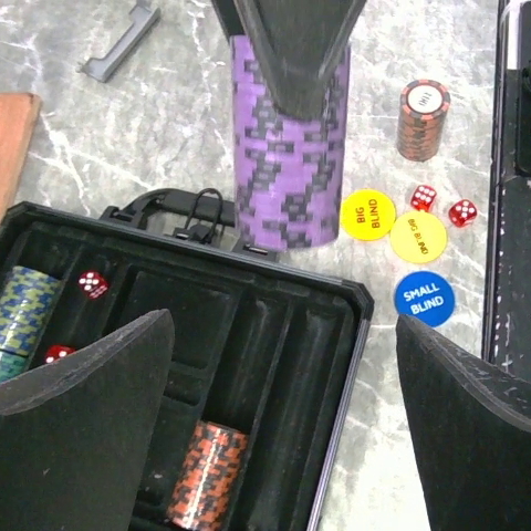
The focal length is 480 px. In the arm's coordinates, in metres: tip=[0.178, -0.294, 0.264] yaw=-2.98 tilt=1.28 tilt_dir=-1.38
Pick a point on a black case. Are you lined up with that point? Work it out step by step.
Black case: pixel (272, 320)
Going straight down, the gripper lands at: (325, 403)
Error right in the image ≈ -0.043 m
Error up in the image ≈ 0.069 m
Image right, in the arm's axes = (cos(yaw), sin(yaw)) = (cos(-2.98), sin(-2.98)) = (-0.987, -0.161)
Image up, in the arm's axes = (-sin(yaw), cos(yaw)) = (0.161, -0.987)
Move = error right × image right + error up × image up = -0.043 × (-0.987, -0.161) + 0.069 × (0.161, -0.987) = (0.054, -0.061) m
Target = tip + move = (0.178, -0.294) + (0.054, -0.061) = (0.232, -0.355) m
Distance to move = √(0.054² + (-0.061)²) = 0.081 m
Lined up (within 0.02 m)? 0.081 ≥ 0.02, so no
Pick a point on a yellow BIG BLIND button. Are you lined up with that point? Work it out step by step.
Yellow BIG BLIND button: pixel (370, 212)
Going straight down, the gripper lands at: (325, 403)
Error right in the image ≈ 0.039 m
Error up in the image ≈ 0.167 m
Image right, in the arm's axes = (cos(yaw), sin(yaw)) = (cos(-2.98), sin(-2.98)) = (-0.987, -0.161)
Image up, in the arm's axes = (-sin(yaw), cos(yaw)) = (0.161, -0.987)
Move = error right × image right + error up × image up = 0.039 × (-0.987, -0.161) + 0.167 × (0.161, -0.987) = (-0.012, -0.171) m
Target = tip + move = (0.178, -0.294) + (-0.012, -0.171) = (0.166, -0.465) m
Distance to move = √((-0.012)² + (-0.171)²) = 0.171 m
Lined up (within 0.02 m)? 0.171 ≥ 0.02, so no
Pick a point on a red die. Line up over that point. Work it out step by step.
Red die: pixel (464, 210)
Going straight down, the gripper lands at: (325, 403)
Error right in the image ≈ 0.118 m
Error up in the image ≈ 0.159 m
Image right, in the arm's axes = (cos(yaw), sin(yaw)) = (cos(-2.98), sin(-2.98)) = (-0.987, -0.161)
Image up, in the arm's axes = (-sin(yaw), cos(yaw)) = (0.161, -0.987)
Move = error right × image right + error up × image up = 0.118 × (-0.987, -0.161) + 0.159 × (0.161, -0.987) = (-0.091, -0.176) m
Target = tip + move = (0.178, -0.294) + (-0.091, -0.176) = (0.087, -0.470) m
Distance to move = √((-0.091)² + (-0.176)²) = 0.198 m
Lined up to begin with (within 0.02 m)? 0.198 ≥ 0.02, so no
